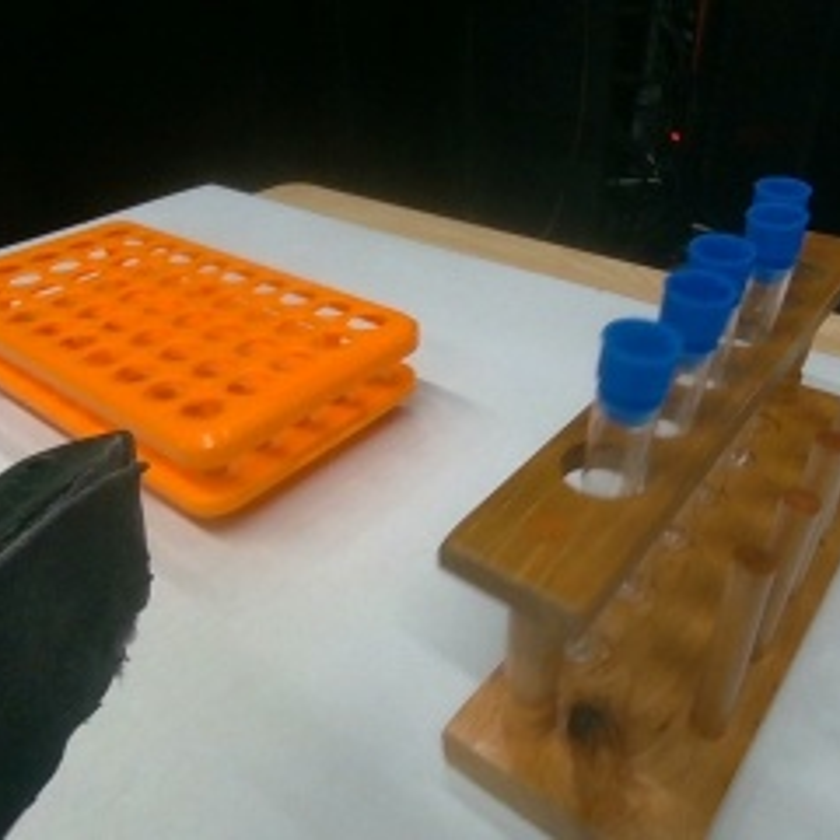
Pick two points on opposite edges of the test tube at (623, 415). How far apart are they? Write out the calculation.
Real size ≈ 4.1 cm
Edge pixels: (605, 495), (646, 321)
Apparent size = √((646 − 605)² + (495 − 321)²) = 179 px
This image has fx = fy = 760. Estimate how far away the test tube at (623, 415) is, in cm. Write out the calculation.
Depth = focal length × real size ÷ apparent size = 760 × 4.1 ÷ 179 = 17.4 cm
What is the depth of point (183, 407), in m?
0.283
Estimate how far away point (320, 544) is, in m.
0.288
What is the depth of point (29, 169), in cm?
105.4
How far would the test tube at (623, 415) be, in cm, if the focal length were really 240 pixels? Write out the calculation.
Depth = focal length × real size ÷ apparent size = 240 × 4.1 ÷ 179 = 5.5 cm
